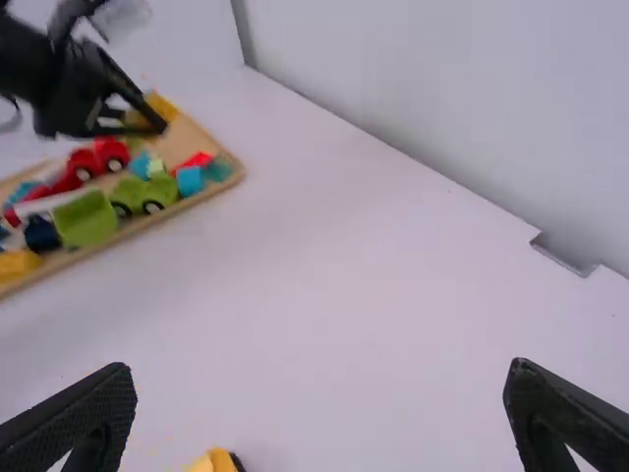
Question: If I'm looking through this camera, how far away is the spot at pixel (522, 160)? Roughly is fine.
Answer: Somewhere near 45 cm.

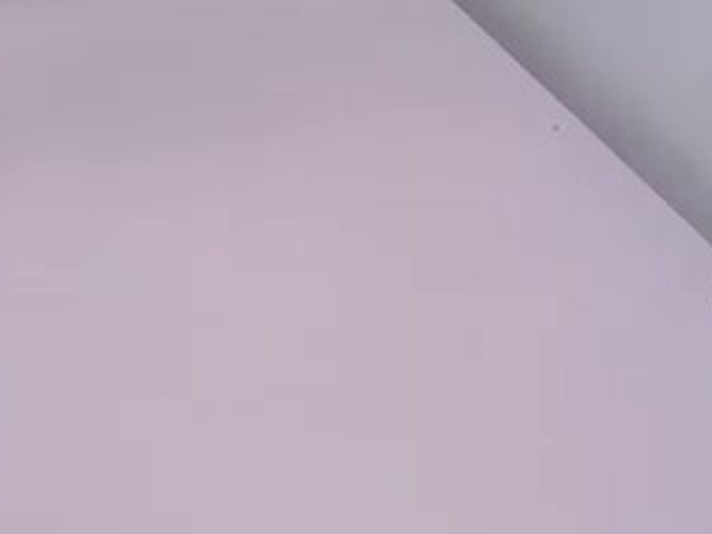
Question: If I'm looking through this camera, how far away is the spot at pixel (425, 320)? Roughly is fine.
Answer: Somewhere near 39 cm.

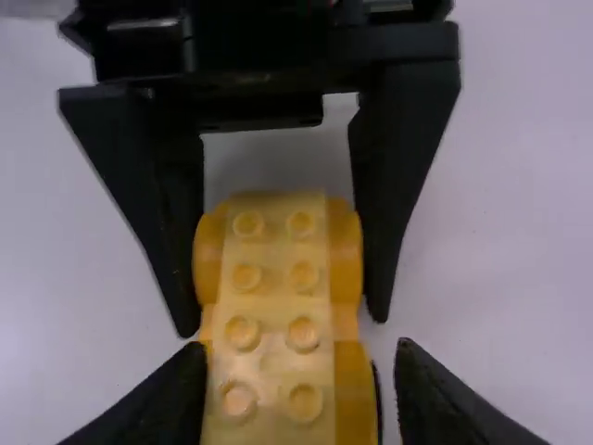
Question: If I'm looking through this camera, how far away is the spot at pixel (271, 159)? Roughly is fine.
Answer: Somewhere near 17 cm.

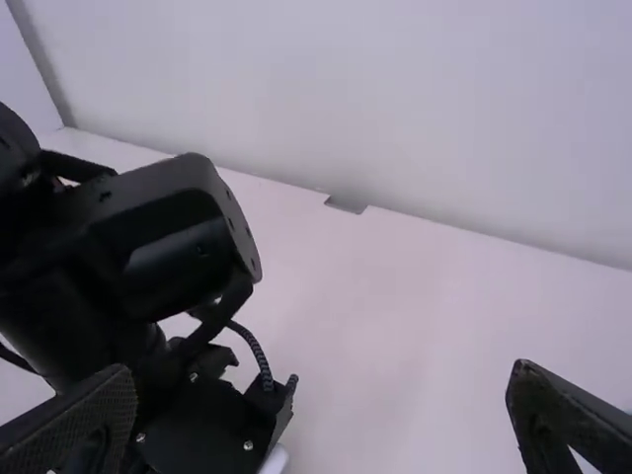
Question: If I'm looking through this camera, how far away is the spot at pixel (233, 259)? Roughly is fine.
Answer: Somewhere near 18 cm.

